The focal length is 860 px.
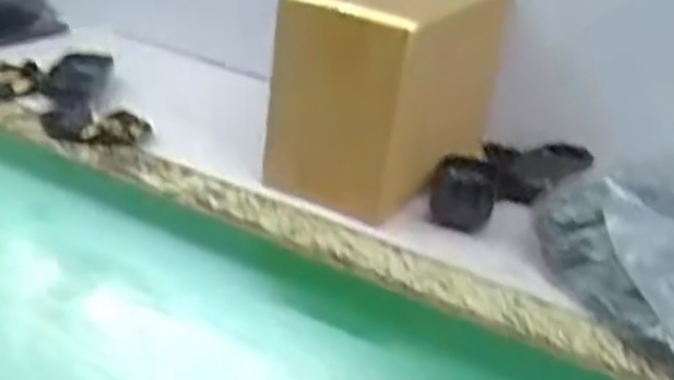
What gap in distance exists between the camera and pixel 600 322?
59.0 cm

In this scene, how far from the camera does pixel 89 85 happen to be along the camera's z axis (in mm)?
853

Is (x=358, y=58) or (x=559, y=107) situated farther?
(x=559, y=107)

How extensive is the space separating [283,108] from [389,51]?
0.111m

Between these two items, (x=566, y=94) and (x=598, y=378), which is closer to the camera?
(x=598, y=378)

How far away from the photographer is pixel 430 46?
77.0 centimetres

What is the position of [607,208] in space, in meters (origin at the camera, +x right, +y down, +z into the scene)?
(0.195, 0.013, 0.616)

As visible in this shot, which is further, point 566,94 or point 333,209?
point 566,94

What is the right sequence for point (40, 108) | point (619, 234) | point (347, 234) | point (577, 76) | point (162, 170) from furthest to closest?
point (577, 76) > point (40, 108) > point (162, 170) > point (347, 234) > point (619, 234)

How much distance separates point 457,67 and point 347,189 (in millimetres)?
176

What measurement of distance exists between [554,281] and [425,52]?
251 millimetres

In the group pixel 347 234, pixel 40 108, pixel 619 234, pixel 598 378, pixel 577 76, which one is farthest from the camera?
pixel 577 76

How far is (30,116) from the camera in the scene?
31.46 inches

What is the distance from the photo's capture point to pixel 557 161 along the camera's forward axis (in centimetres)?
78.1

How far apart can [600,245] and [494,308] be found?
99mm

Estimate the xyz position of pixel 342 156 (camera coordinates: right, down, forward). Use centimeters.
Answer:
(0.4, -2.7, 68.8)

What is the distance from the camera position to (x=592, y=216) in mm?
639

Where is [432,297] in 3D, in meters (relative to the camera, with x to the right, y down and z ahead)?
(0.067, 0.076, 0.602)

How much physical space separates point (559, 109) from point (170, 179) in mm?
477

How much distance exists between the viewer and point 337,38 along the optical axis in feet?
2.151

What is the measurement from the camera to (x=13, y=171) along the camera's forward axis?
2.311 ft

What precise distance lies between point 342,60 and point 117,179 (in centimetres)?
21.4

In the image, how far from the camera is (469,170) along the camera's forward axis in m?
0.781
